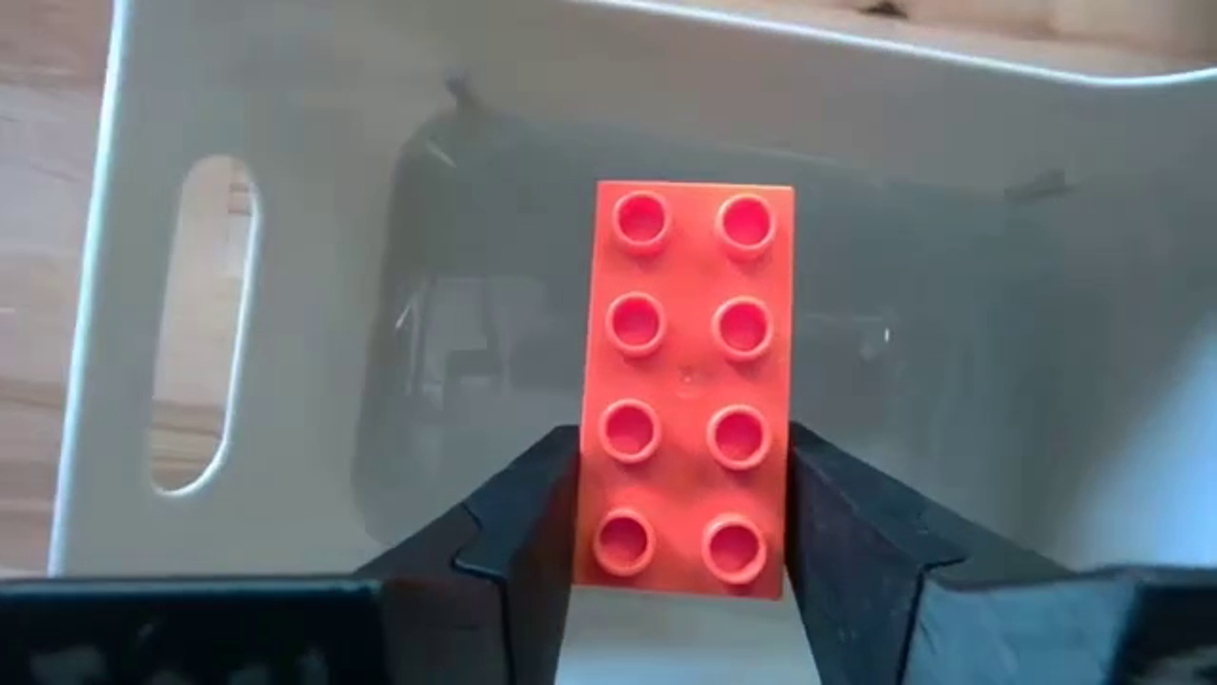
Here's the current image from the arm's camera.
- Estimate the physical length of the orange block from the picture.
- 2.5 inches.
- distance camera the white bin
- 6.3 inches.
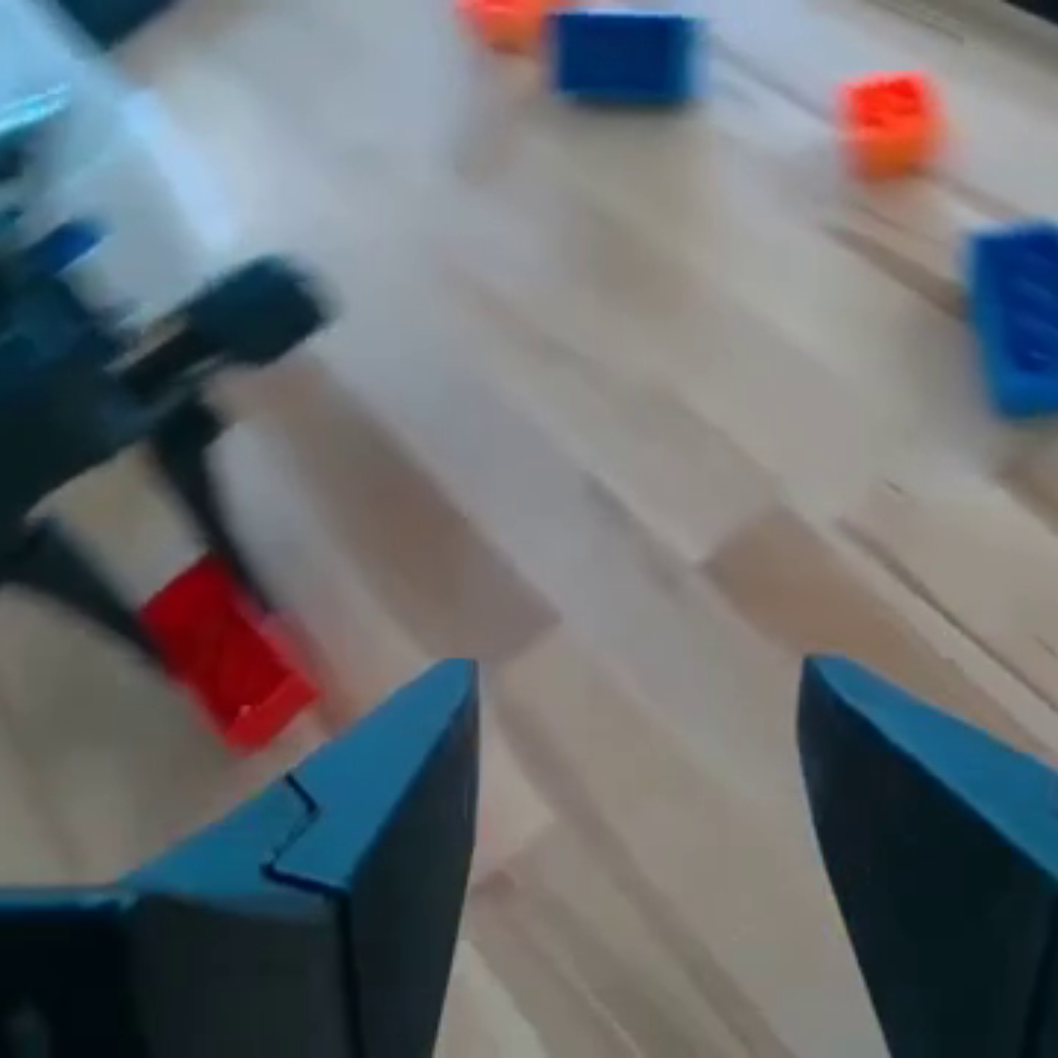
- distance camera the orange block at column 889, row 119
- 14.5 inches.
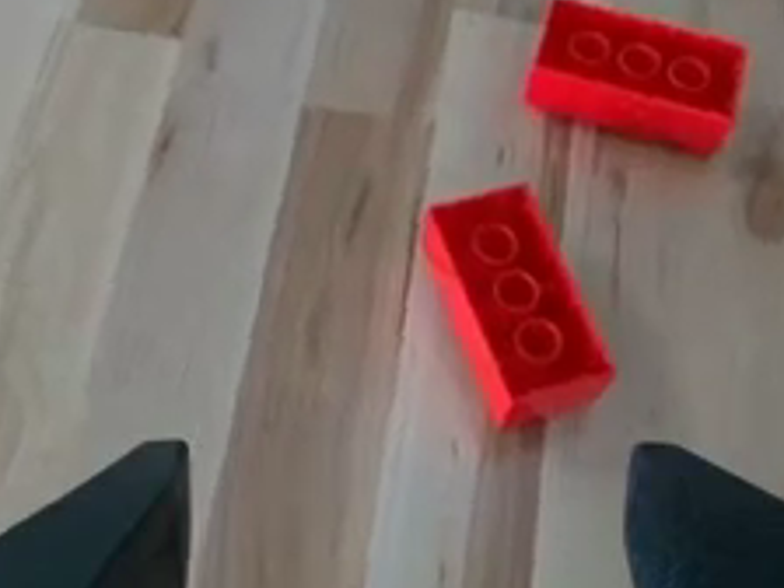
- distance camera the red block at column 530, row 334
- 12.4 inches.
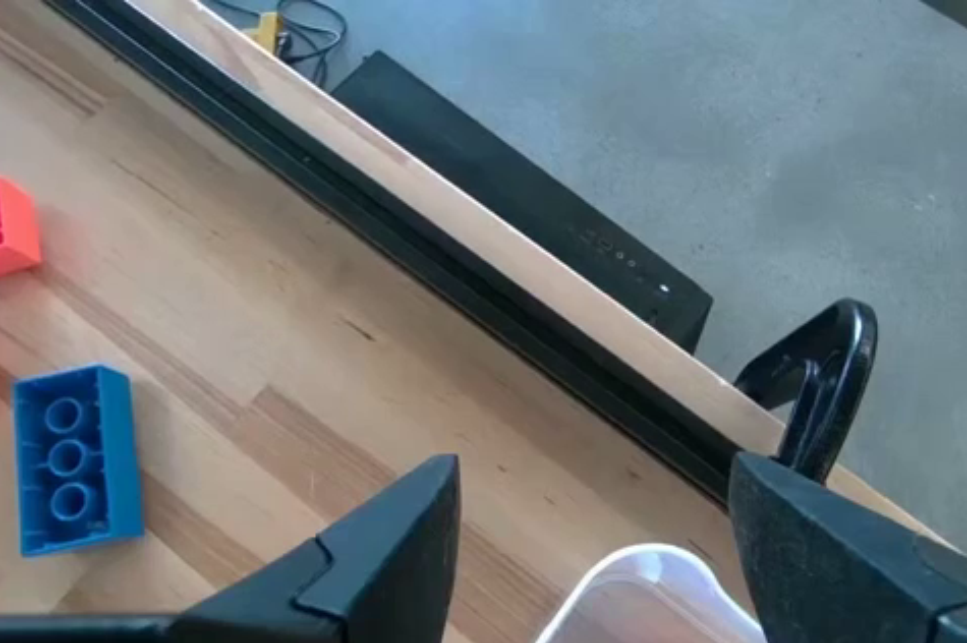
- distance camera the blue block
- 9.6 inches.
